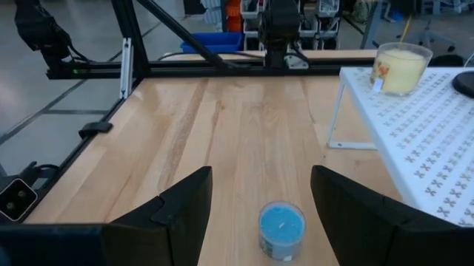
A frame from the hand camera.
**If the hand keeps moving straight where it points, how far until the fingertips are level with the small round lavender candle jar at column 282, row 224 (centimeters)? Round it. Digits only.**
11

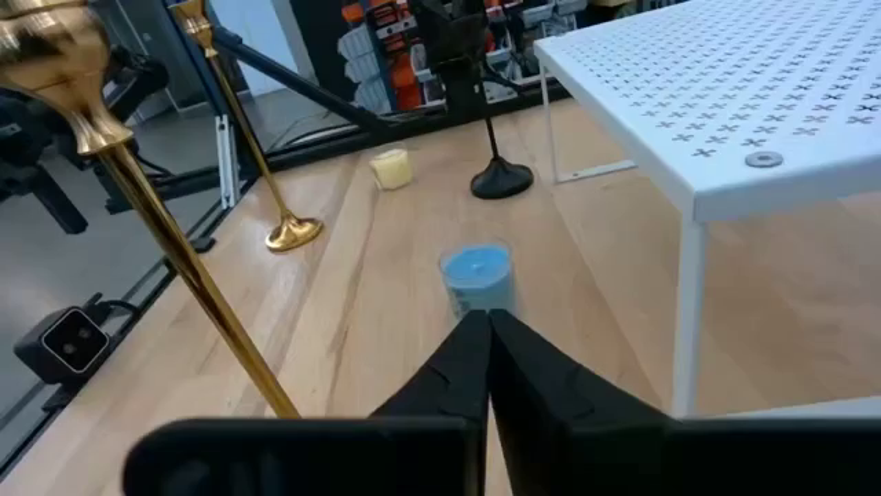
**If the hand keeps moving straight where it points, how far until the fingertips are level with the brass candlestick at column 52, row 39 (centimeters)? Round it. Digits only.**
4

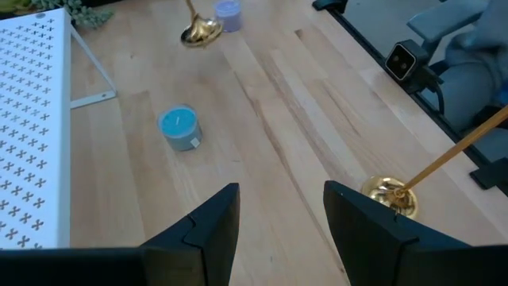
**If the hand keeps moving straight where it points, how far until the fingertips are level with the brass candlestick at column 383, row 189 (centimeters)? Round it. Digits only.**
18

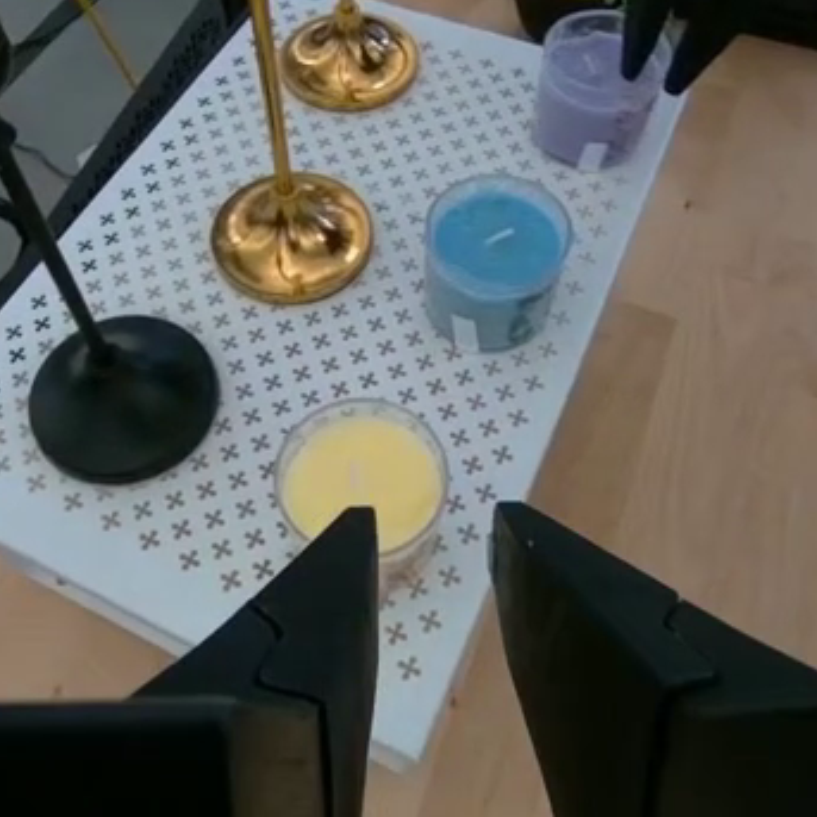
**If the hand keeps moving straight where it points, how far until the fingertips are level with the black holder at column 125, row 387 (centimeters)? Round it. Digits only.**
15

